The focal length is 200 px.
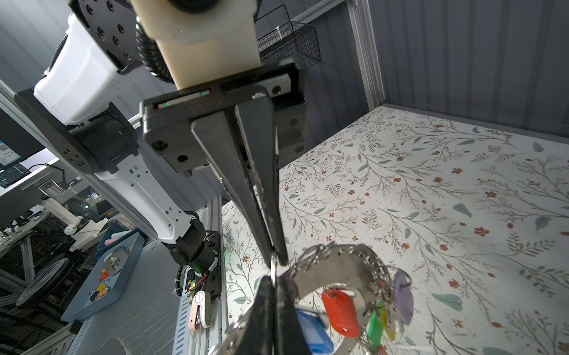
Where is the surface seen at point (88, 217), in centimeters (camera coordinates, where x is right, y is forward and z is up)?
(-104.3, 111.9, -23.4)

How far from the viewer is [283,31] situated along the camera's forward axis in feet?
2.045

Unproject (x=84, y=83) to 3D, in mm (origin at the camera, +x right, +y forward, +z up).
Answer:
(-232, 243, 102)

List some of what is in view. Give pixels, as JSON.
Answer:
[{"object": "keys", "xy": [313, 332]}]

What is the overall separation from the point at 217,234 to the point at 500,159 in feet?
2.281

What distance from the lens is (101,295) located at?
64.7 centimetres

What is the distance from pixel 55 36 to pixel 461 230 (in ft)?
3.276

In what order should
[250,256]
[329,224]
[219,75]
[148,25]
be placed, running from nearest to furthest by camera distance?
[148,25], [219,75], [329,224], [250,256]

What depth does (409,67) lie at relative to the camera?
0.623m

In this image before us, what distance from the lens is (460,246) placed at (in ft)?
1.046

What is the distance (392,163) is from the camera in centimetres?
51.7

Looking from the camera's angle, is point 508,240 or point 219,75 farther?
point 508,240

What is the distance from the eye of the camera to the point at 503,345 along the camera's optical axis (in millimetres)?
231

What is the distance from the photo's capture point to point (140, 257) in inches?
29.19

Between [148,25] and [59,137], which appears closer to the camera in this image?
[148,25]

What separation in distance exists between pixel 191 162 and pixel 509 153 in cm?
58.1

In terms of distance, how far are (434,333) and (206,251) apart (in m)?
0.459

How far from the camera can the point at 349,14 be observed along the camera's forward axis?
2.220 feet
